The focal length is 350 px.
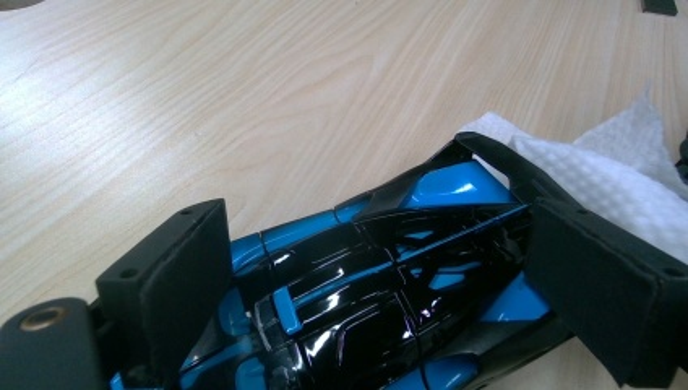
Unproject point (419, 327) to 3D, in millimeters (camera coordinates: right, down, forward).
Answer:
(18, 31, 83)

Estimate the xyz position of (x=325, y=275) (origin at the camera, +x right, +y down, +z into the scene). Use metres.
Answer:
(-0.005, 0.020, 0.088)

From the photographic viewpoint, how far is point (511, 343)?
0.085 metres

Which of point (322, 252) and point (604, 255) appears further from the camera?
point (322, 252)

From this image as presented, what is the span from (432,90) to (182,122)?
0.133m

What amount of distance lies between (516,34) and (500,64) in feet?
0.137

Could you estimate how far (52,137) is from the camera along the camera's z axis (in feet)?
0.557

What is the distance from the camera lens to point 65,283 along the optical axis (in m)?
0.123

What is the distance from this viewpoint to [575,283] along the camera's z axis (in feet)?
0.230

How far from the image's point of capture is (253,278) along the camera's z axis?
88 mm

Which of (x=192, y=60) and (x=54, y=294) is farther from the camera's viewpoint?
(x=192, y=60)

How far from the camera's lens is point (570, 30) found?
23.9 centimetres

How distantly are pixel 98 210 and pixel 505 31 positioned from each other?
25.8 centimetres

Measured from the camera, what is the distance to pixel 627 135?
12.7cm

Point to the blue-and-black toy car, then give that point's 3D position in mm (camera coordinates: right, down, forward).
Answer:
(382, 275), at (9, 20, 88)

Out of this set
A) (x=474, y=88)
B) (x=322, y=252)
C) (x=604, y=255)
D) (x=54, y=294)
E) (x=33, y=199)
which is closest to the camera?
(x=604, y=255)

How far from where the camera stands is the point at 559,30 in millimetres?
239

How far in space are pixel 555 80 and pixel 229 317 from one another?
0.700ft
